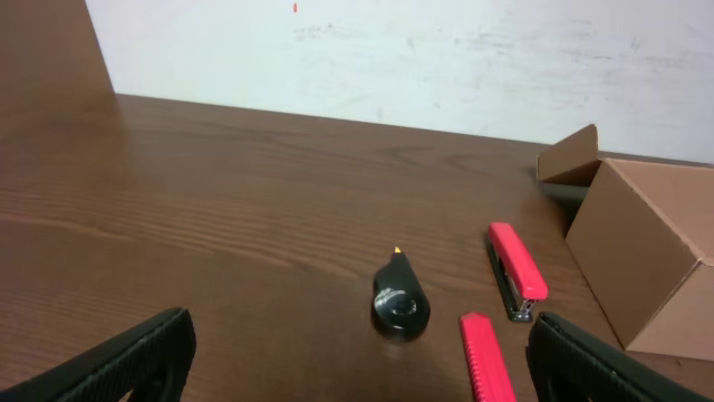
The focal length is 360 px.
fingertip-to-container at x=653, y=251 distance - 269 mm
